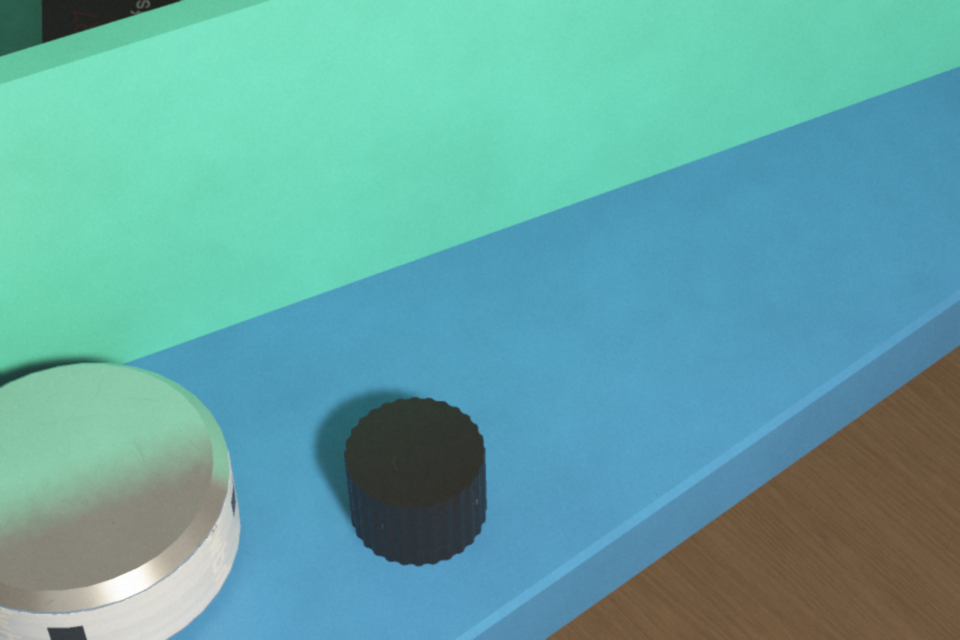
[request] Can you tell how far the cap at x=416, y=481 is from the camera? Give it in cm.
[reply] The depth is 55.6cm.
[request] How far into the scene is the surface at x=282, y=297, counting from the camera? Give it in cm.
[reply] Roughly 63.4cm.
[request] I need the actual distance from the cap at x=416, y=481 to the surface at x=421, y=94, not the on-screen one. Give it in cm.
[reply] That's roughly 11.9cm.
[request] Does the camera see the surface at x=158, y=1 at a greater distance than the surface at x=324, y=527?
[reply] Yes.
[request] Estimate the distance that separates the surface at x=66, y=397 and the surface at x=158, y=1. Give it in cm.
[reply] Straight line: 19.4cm.
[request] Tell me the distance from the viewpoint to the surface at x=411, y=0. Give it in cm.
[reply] Roughly 57.2cm.
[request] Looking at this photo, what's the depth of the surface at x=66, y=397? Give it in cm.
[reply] 56.8cm, roughly.
